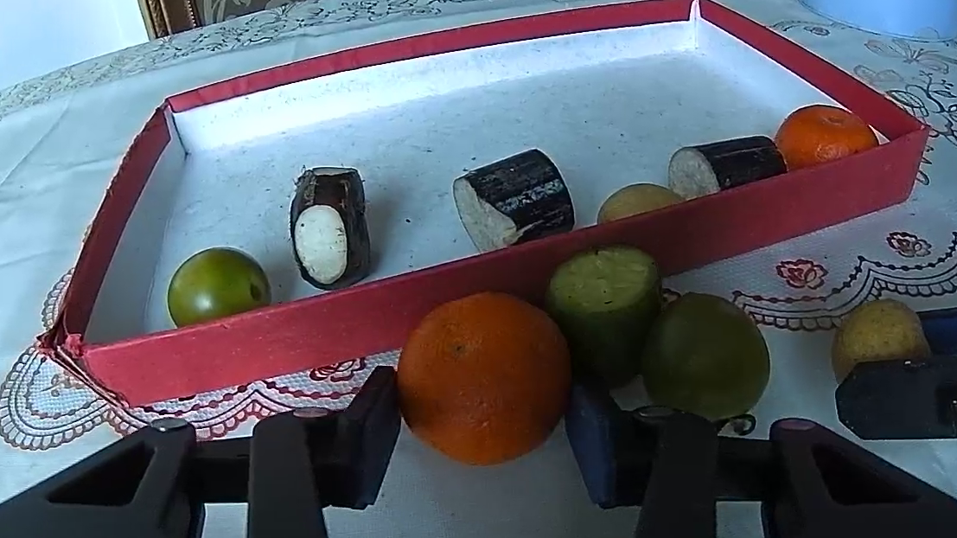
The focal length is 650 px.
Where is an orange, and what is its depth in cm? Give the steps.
Location: (487, 362)
Edge pixels: (439, 450), (530, 304)
Span in the image = sqrt((530 - 439)^2 + (450 - 304)^2) = 172 px
Physical span: about 4.0 cm
Depth = focal length * physical span / span in the image = 650 * 4.0 / 172 = 15.1 cm
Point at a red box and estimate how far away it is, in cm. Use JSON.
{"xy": [361, 320], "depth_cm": 18.2}
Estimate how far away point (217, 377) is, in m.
0.18
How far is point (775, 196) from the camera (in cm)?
20.1
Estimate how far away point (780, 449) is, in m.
0.09
